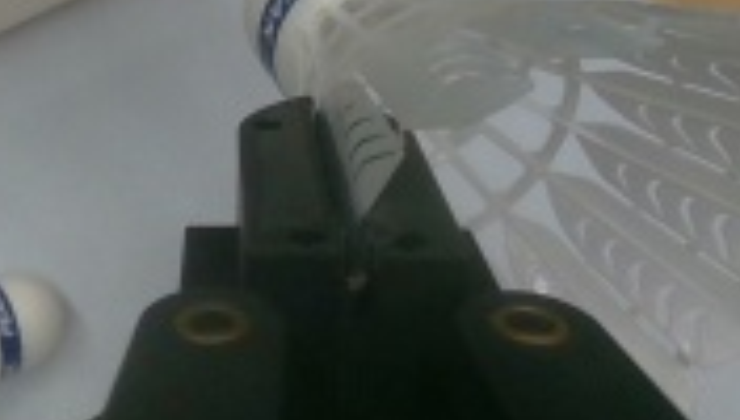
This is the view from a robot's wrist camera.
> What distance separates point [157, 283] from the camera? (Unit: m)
In this image, the depth of point [157, 283] is roughly 0.273 m.
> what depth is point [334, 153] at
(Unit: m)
Measured from the camera, point [334, 153] is 0.111 m away.
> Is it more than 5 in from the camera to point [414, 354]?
No
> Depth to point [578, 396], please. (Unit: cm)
Point [578, 396] is at a depth of 6.8 cm.
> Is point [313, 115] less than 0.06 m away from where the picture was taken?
No
